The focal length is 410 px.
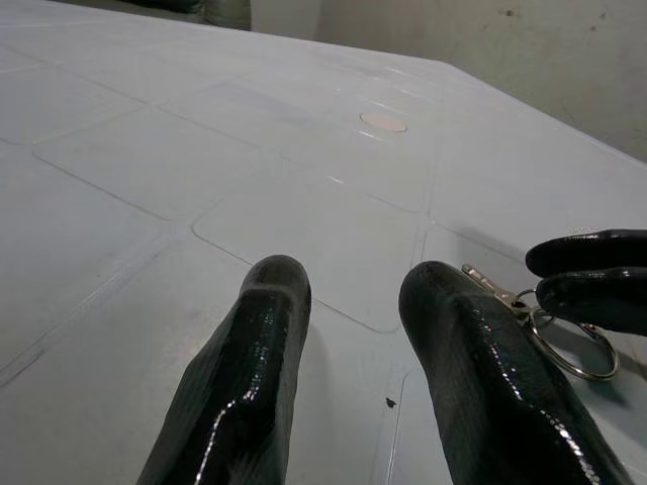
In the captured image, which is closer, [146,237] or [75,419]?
[75,419]

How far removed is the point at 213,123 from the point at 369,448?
0.794 ft

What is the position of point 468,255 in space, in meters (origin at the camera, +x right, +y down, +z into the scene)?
(0.073, 0.008, 0.217)

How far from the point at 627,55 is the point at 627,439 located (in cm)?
95.7

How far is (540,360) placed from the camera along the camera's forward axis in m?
0.063

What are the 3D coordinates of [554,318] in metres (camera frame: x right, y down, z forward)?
(0.106, 0.037, 0.193)

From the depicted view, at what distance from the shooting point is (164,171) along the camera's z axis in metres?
0.218

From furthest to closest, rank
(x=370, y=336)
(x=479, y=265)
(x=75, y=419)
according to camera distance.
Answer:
(x=479, y=265) > (x=370, y=336) > (x=75, y=419)

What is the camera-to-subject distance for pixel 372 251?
196 mm

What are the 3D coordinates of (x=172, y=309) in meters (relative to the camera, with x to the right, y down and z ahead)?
(-0.054, 0.024, 0.140)

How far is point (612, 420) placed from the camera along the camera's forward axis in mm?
149

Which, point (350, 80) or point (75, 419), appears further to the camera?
point (350, 80)

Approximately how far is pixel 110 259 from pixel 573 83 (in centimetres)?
99.2

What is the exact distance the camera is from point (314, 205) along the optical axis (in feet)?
0.718

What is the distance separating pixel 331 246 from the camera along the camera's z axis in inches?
7.55

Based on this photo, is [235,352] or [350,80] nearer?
[235,352]

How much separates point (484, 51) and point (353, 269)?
3.138 ft

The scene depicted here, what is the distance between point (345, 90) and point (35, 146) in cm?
31.0

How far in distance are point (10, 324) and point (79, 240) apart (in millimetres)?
45

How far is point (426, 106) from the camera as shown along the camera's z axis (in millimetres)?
465

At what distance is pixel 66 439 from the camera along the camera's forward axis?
99 mm

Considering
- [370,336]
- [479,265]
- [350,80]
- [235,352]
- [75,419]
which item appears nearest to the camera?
[235,352]

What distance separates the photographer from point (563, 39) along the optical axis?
867mm
